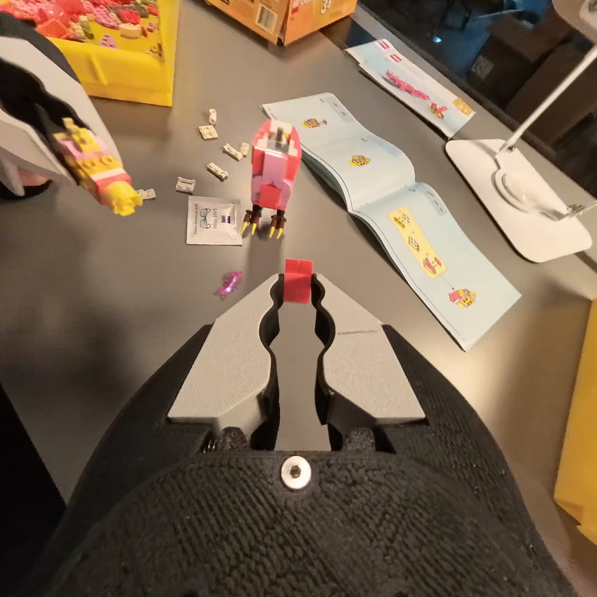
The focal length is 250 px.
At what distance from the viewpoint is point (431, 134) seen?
0.398 metres

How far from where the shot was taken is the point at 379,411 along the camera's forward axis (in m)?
0.065

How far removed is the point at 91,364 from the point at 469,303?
354 millimetres

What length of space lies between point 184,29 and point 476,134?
0.488m

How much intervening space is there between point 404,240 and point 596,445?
240 millimetres

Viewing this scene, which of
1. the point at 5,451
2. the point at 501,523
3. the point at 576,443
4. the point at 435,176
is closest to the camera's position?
the point at 501,523

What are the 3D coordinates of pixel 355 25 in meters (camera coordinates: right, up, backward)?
(0.112, 0.536, -0.492)

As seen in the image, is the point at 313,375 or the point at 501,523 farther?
the point at 313,375

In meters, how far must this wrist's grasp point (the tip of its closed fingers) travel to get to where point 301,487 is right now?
0.115

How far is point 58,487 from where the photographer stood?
150mm

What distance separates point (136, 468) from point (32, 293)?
0.215 metres

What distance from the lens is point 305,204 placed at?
283 mm

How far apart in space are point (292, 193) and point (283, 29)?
0.998 feet

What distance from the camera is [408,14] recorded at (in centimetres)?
253.9

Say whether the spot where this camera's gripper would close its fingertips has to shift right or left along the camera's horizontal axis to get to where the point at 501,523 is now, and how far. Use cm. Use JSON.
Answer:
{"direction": "right", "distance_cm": 3.8}

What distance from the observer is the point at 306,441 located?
0.189 meters

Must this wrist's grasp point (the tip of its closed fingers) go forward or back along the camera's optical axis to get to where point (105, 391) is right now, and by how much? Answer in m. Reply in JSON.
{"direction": "forward", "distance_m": 0.021}

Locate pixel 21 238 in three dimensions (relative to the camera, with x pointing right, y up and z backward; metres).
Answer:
(-0.222, 0.048, -0.201)

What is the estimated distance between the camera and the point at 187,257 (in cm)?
22.7

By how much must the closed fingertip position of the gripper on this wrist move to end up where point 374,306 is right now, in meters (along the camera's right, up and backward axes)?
(0.076, -0.021, -0.097)

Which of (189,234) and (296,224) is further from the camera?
(296,224)

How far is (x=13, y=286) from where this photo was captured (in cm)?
18.7

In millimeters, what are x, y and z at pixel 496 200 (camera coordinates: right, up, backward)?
(285, 142, -360)

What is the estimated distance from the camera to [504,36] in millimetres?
1946

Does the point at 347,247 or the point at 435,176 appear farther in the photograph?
the point at 435,176

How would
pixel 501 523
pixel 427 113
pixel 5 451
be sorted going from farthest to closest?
pixel 427 113, pixel 5 451, pixel 501 523
